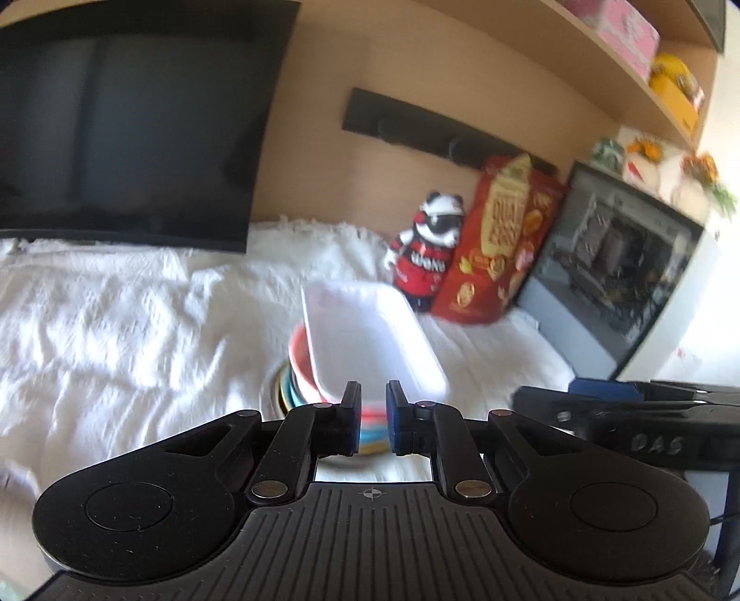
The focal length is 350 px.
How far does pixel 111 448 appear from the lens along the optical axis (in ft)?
0.886

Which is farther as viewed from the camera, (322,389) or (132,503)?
(322,389)

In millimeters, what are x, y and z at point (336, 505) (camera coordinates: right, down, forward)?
(-7, 37, 56)

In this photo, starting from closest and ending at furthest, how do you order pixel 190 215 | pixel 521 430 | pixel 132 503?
1. pixel 132 503
2. pixel 521 430
3. pixel 190 215

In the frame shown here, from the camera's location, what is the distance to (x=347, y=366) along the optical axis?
323 mm

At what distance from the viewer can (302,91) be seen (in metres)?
0.520

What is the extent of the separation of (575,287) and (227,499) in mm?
762

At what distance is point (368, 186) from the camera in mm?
657

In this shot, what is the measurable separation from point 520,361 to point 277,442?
2.201 ft

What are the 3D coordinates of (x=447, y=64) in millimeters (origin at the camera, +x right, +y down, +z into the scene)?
(142, -461, 537)

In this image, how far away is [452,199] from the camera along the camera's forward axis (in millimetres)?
590

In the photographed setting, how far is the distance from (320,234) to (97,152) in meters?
0.438

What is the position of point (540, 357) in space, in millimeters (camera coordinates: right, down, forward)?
(356, 108, 676)

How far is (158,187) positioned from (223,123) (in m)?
0.138

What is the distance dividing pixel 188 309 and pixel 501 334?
2.026ft

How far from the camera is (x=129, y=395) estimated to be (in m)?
0.329

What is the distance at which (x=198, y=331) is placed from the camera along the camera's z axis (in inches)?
16.60

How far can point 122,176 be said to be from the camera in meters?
0.404

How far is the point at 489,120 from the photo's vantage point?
0.615m

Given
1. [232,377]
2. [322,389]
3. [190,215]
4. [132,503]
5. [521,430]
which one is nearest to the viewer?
[132,503]

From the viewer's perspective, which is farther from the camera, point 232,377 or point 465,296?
point 465,296

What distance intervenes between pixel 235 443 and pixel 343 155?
2.035 ft
